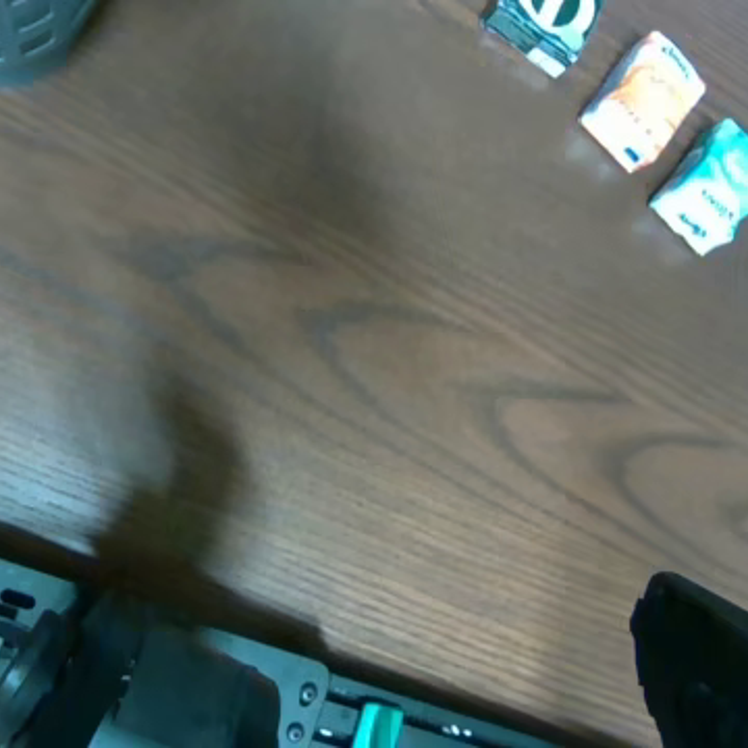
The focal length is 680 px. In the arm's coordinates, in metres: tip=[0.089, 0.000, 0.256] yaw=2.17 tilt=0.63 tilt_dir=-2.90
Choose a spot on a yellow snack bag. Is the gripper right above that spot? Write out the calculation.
Yellow snack bag: at (647, 96)
Where the gripper would land: (170, 503)
Error right in the picture ≈ 0.284 m
Error up in the picture ≈ 0.254 m
Picture right, in the arm's axes = (cos(yaw), sin(yaw)) = (cos(2.17), sin(2.17)) = (-0.564, 0.826)
Picture up, in the arm's axes = (-sin(yaw), cos(yaw)) = (-0.826, -0.564)
Move = error right × picture right + error up × picture up = 0.284 × (-0.564, 0.826) + 0.254 × (-0.826, -0.564) = (-0.370, 0.091) m
New position = tip + move = (0.089, 0.000) + (-0.370, 0.091) = (-0.281, 0.091) m
Length of the move = √((-0.370)² + 0.091²) = 0.381 m
Lined up (within 0.02 m)? 0.381 ≥ 0.02, so no
